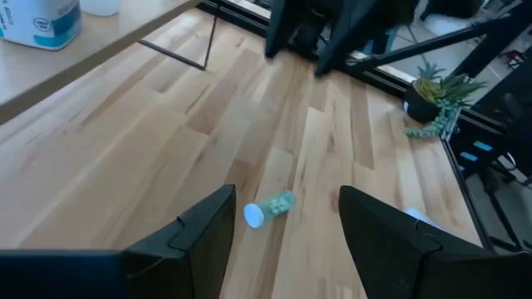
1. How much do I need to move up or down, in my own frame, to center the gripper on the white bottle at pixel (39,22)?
7.4 centimetres up
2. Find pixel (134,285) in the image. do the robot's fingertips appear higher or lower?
higher
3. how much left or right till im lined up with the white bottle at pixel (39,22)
14.8 centimetres left
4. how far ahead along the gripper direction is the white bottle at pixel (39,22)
8.0 centimetres
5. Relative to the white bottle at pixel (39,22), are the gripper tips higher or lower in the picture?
lower
